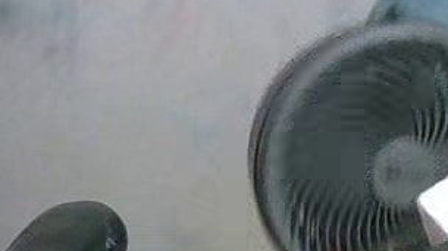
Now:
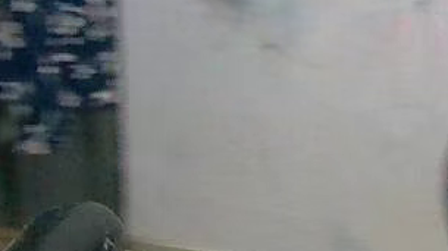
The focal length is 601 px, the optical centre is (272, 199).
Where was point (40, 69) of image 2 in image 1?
out of view
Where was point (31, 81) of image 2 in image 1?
out of view
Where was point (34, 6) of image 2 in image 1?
out of view
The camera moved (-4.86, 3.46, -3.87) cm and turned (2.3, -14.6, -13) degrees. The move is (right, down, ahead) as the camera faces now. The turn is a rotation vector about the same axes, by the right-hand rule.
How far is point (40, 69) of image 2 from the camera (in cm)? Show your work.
In image 1: out of view, so can't triangulate
Depth ≈ 85.7 cm
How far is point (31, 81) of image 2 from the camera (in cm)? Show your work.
In image 1: out of view, so can't triangulate
Depth ≈ 85.0 cm
